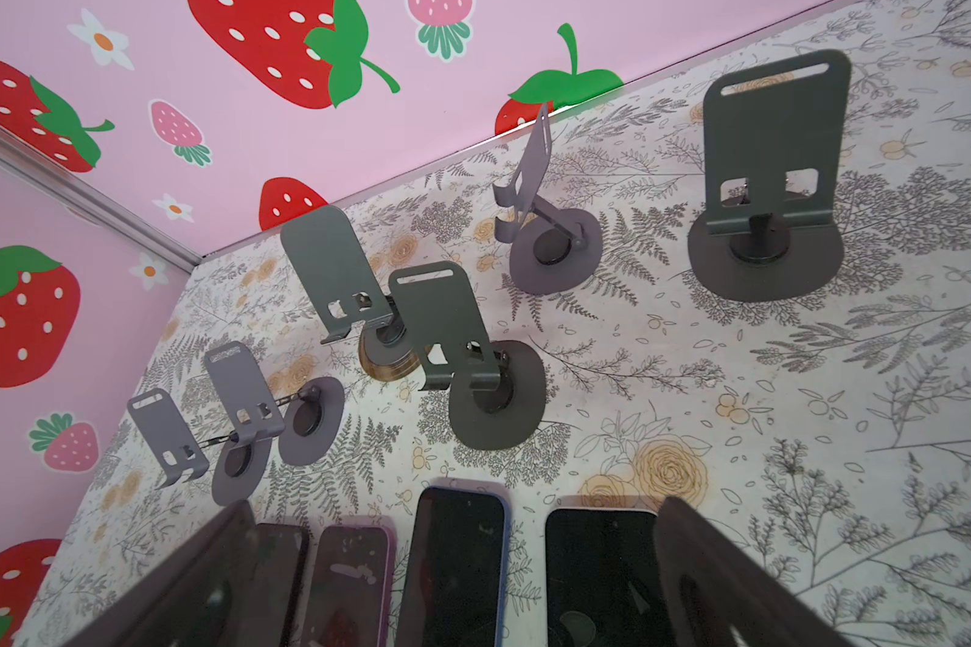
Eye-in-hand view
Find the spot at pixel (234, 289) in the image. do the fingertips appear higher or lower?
lower
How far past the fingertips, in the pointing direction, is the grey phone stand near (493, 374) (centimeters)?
around 15.3 cm
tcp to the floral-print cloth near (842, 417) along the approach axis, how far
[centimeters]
around 10.0 cm
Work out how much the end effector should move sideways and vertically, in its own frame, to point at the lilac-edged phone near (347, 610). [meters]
left 0.074 m; down 0.230 m
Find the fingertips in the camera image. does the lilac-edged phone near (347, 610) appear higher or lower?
lower
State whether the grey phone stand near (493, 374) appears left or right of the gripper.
right
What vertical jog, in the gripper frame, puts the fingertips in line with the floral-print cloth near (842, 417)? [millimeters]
down 65 mm
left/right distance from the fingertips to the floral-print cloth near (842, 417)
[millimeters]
right 205 mm
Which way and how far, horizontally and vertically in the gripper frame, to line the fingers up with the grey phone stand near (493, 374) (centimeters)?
right 2.6 cm; down 7.8 cm
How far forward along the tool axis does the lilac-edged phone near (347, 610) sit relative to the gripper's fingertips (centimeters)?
around 10.2 cm
